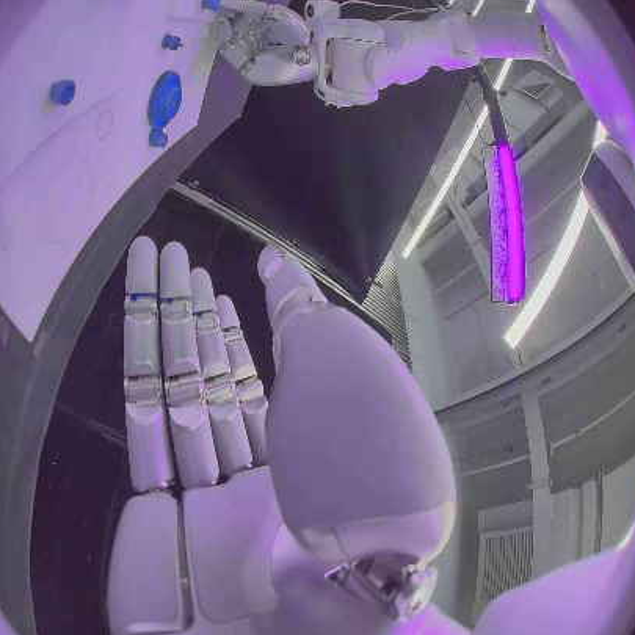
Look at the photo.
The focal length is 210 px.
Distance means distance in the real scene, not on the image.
The distance from the spot at (452, 229) to the spot at (143, 129) is 332.7 cm.
Seen from the camera, of the spot at (228, 278) and the spot at (452, 229) the further one is the spot at (452, 229).
Comparing how far the spot at (381, 250) and the spot at (143, 129) are from the camera, the nearer is the spot at (143, 129).
Weighing the spot at (293, 123) against the spot at (442, 275) for camera distance, the nearer is the spot at (293, 123).
In this image, the depth of the spot at (372, 112) is roughly 72.2 cm.
